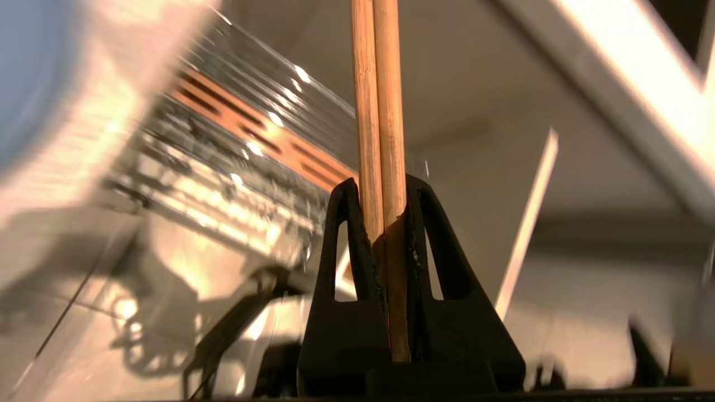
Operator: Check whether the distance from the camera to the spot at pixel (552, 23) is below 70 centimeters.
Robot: Yes
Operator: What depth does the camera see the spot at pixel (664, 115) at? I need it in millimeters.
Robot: 453 millimeters
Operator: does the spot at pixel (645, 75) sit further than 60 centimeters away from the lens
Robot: No
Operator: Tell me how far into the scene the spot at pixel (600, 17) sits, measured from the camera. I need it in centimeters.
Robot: 40.7 centimeters
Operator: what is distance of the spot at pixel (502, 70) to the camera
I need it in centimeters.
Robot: 49.1 centimeters
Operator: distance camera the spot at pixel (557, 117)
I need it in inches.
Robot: 21.3 inches
